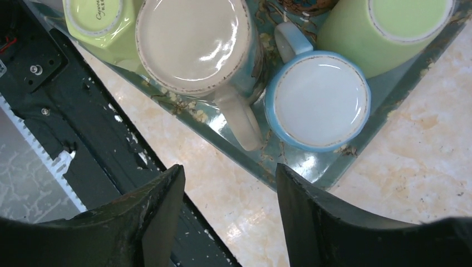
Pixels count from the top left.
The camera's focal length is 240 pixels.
After trading the spots of the blue mug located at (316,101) and the handle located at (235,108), which way would the handle have moved in the picture, right or left?
Answer: right
With x growing to the right, is centre_x minus the blue mug's x less than zero?
Answer: yes
